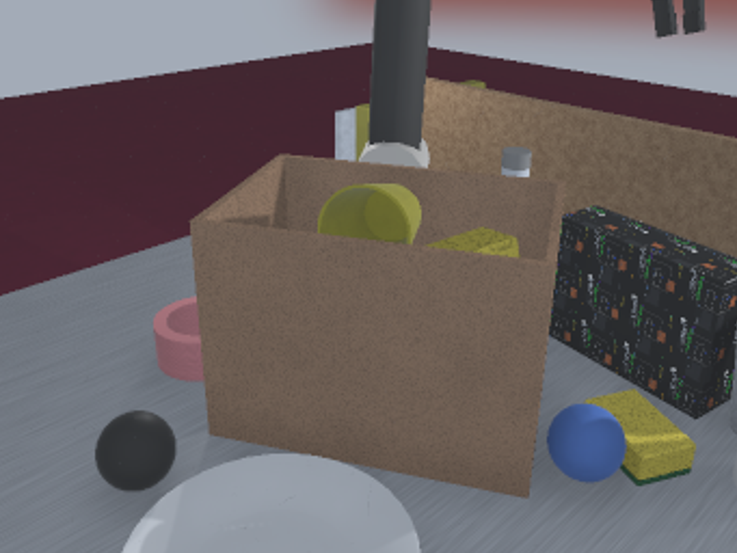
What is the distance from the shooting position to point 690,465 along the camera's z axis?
2.214ft

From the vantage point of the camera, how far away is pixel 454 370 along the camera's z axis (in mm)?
616

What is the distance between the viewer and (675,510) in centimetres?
64.0

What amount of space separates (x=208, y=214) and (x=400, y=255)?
0.176m

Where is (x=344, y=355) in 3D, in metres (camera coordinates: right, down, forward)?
(-0.020, 0.067, 0.641)

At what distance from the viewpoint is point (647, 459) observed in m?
0.652

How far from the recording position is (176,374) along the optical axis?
80.4 centimetres

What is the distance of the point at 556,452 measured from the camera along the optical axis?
2.139 feet

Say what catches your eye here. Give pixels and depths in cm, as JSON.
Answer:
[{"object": "ball", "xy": [586, 443], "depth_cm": 63.4}, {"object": "sponge", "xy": [647, 439], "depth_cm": 67.0}]

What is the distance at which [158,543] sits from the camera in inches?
23.06

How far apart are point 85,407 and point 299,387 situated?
24.4 centimetres

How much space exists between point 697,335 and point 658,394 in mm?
88

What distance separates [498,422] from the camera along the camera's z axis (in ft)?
2.055

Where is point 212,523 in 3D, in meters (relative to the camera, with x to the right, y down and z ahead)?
(-0.125, 0.198, 0.615)

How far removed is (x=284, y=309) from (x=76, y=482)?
0.238 meters
